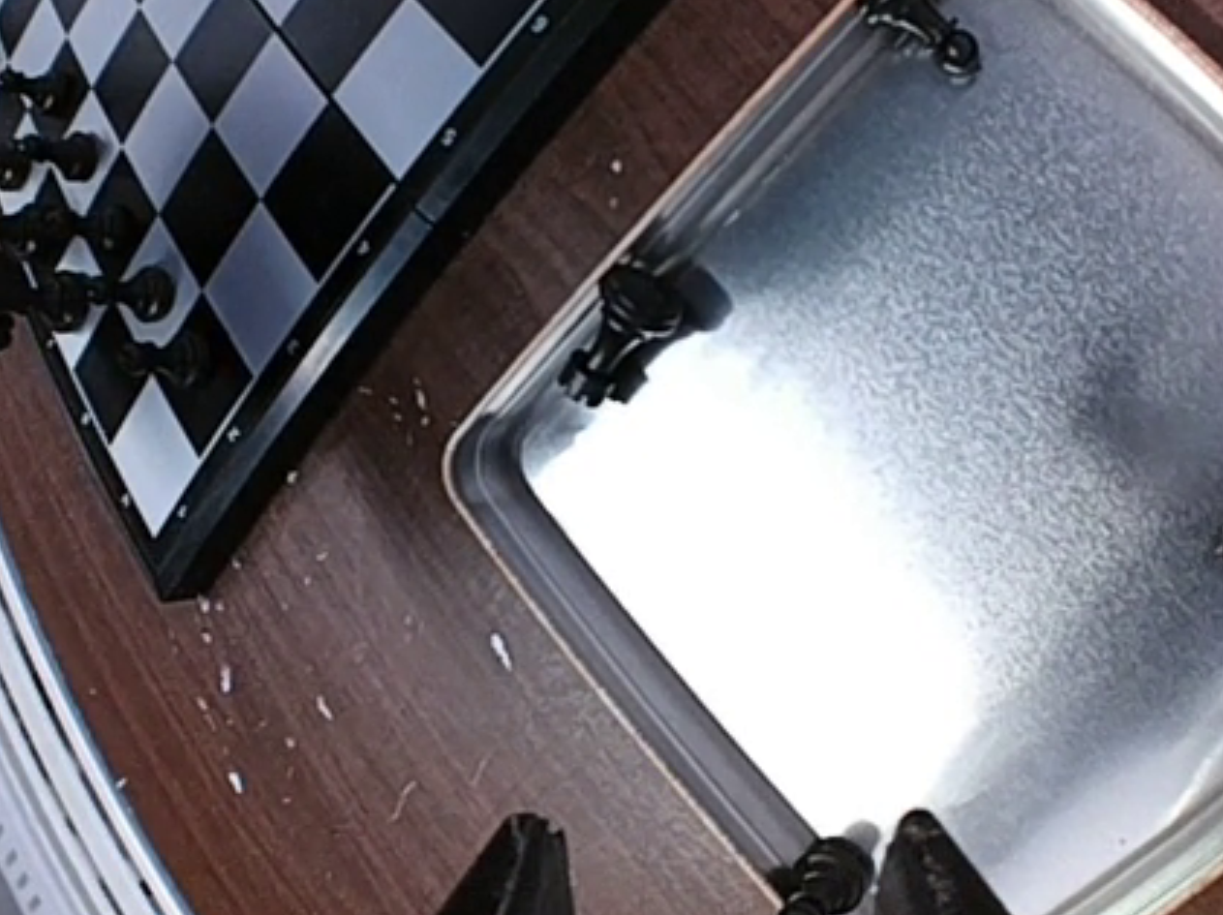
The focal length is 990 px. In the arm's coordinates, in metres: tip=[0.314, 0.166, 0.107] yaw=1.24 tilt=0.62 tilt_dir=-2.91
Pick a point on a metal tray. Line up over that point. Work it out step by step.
Metal tray: at (878, 562)
Going straight down, the gripper lands at: (898, 654)
Error right in the image ~ -0.003 m
Error up in the image ~ 0.019 m
Image right, in the arm's axes = (cos(yaw), sin(yaw)) = (cos(1.24), sin(1.24)) = (0.325, 0.946)
Image up, in the arm's axes = (-sin(yaw), cos(yaw)) = (-0.946, 0.325)
Move = error right * image right + error up * image up = -0.003 * (0.325, 0.946) + 0.019 * (-0.946, 0.325) = (-0.019, 0.003) m
New position = tip + move = (0.314, 0.166) + (-0.019, 0.003) = (0.295, 0.169) m
Distance to move = sqrt((-0.019)**2 + 0.003**2) = 0.019 m
Lined up to begin with (within 0.02 m)? 0.019 < 0.02, so yes
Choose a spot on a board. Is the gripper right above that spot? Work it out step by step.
Board: at (323, 18)
Going straight down, the gripper lands at: (898, 654)
Error right in the image ~ -0.131 m
Error up in the image ~ 0.147 m
Image right, in the arm's axes = (cos(yaw), sin(yaw)) = (cos(1.24), sin(1.24)) = (0.325, 0.946)
Image up, in the arm's axes = (-sin(yaw), cos(yaw)) = (-0.946, 0.325)
Move = error right * image right + error up * image up = -0.131 * (0.325, 0.946) + 0.147 * (-0.946, 0.325) = (-0.182, -0.076) m
New position = tip + move = (0.314, 0.166) + (-0.182, -0.076) = (0.132, 0.090) m
Distance to move = sqrt((-0.182)**2 + (-0.076)**2) = 0.197 m
Lined up (within 0.02 m)? 0.197 >= 0.02, so no
